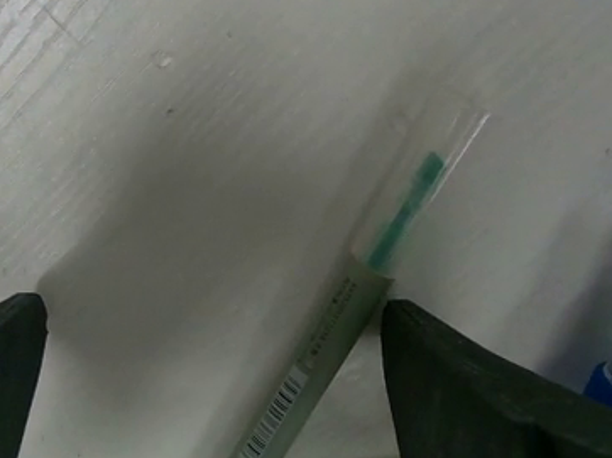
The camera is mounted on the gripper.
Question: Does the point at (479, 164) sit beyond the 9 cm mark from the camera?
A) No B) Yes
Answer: B

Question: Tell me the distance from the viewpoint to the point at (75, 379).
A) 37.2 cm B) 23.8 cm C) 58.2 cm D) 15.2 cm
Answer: D

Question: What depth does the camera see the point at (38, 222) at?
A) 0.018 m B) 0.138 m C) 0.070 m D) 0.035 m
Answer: B

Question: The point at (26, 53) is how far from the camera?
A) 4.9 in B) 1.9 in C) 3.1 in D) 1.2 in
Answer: A

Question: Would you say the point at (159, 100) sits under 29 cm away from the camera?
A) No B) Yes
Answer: B

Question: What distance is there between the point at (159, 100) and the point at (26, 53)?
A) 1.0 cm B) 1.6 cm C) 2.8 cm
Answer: C

